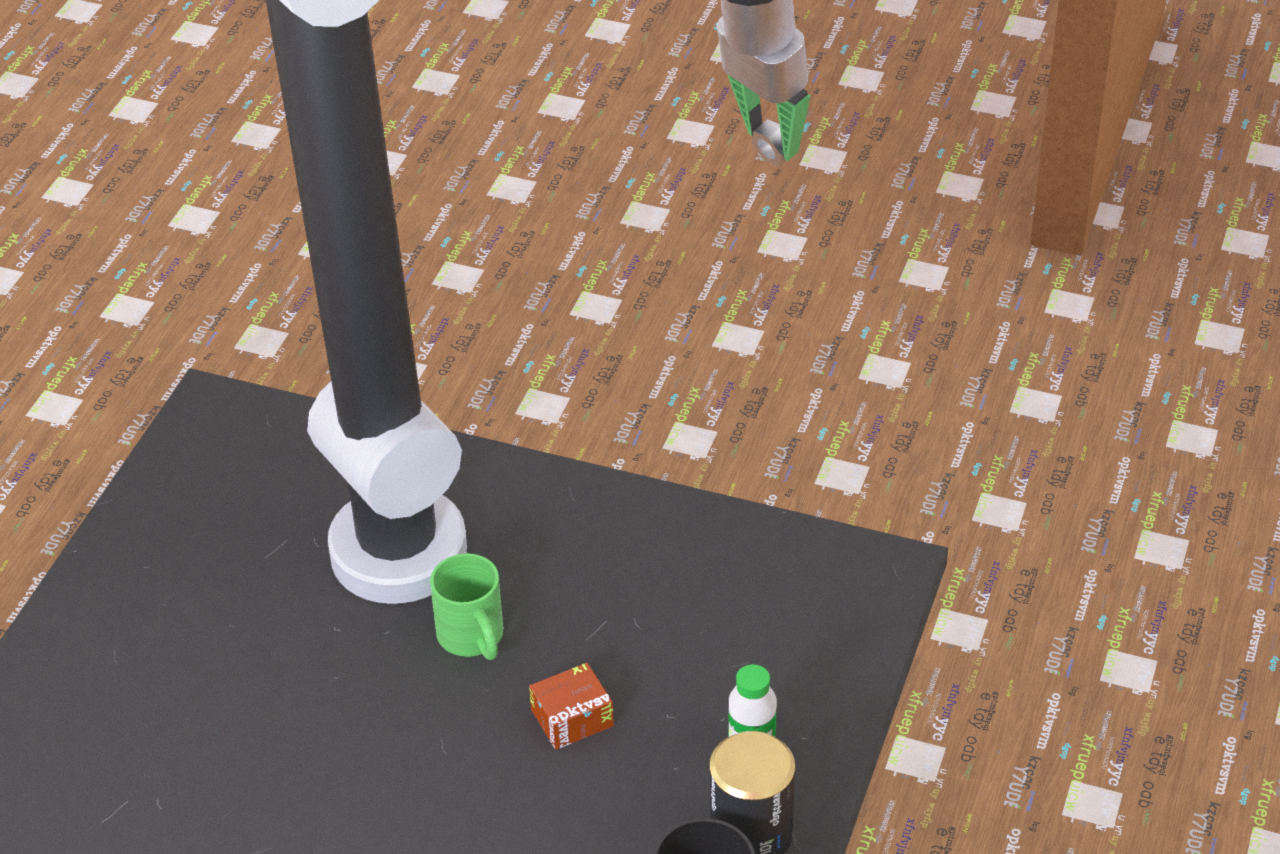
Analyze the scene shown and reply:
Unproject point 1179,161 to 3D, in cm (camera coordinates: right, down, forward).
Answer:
(94.1, -46.3, 431.7)

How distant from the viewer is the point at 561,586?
244.8 cm

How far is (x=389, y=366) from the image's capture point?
2.25m

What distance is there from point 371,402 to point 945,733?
1.41 metres

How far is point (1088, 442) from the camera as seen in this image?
12.566 ft

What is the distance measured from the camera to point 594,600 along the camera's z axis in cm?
243.4

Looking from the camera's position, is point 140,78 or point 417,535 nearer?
point 417,535

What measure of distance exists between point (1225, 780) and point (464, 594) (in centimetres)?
139.0

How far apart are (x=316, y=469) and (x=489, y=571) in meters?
0.29

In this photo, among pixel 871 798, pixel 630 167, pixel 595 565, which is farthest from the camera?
pixel 630 167

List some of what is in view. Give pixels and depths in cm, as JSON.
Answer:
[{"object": "bottle", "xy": [752, 702], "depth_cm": 222.5}, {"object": "nut", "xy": [769, 142], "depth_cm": 244.7}]

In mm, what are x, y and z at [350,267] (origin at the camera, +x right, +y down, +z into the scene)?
(-252, -139, 2159)

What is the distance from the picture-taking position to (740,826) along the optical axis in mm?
2157

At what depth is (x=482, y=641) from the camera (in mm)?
2369

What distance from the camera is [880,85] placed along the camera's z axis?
4491mm

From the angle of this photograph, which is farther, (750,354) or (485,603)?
(750,354)

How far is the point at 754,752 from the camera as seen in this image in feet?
7.08

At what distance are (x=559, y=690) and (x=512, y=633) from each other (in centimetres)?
12.0
